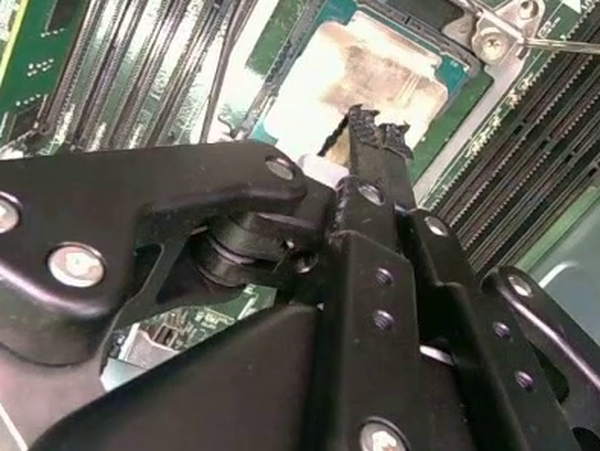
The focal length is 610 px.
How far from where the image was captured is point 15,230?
2.74 inches

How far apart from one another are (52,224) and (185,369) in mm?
24

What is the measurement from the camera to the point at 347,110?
0.171 m

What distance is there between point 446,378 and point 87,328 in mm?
51

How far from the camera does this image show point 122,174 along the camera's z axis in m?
0.089

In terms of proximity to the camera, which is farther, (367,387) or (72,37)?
(72,37)

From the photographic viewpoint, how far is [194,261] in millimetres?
110

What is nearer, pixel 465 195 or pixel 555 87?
pixel 555 87

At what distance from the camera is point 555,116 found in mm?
177

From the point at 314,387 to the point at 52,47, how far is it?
12.3cm

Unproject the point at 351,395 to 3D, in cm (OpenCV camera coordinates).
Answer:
(0.6, 1.9, 6.7)

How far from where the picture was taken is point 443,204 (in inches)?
7.79

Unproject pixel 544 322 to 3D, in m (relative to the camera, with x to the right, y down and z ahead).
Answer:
(0.045, 0.018, 0.110)

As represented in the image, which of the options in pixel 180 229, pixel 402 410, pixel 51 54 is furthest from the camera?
pixel 51 54

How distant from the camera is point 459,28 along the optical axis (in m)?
0.162

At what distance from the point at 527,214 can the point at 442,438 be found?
5.47 inches

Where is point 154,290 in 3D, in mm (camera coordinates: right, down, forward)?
(-23, 10, 100)

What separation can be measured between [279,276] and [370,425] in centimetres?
5.1

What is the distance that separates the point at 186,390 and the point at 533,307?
0.243ft

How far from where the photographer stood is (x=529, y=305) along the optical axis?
0.113 metres

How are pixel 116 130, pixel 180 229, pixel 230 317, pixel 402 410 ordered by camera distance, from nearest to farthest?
pixel 402 410 < pixel 180 229 < pixel 116 130 < pixel 230 317

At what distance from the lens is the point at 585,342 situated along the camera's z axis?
4.39 inches

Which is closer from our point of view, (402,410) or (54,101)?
(402,410)
